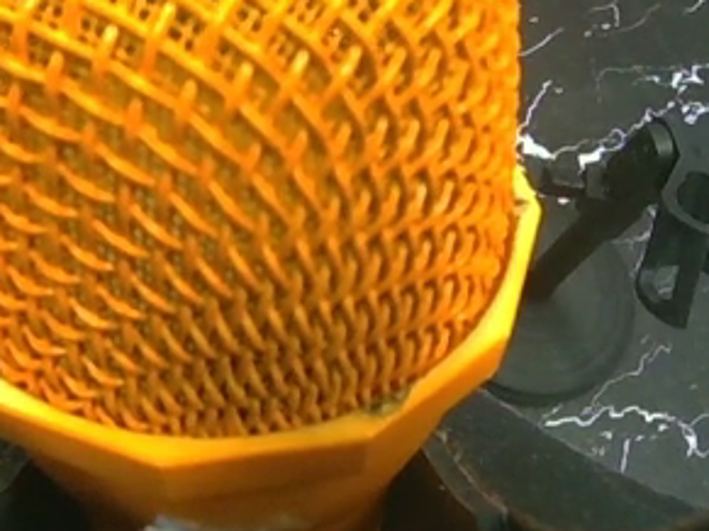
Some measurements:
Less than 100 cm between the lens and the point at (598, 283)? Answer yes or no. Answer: yes
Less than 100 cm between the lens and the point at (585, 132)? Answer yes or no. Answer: yes
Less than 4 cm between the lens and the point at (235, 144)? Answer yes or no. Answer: no
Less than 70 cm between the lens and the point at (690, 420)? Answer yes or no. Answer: yes
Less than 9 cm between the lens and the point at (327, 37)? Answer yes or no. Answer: yes
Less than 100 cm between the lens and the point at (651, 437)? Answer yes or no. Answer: yes
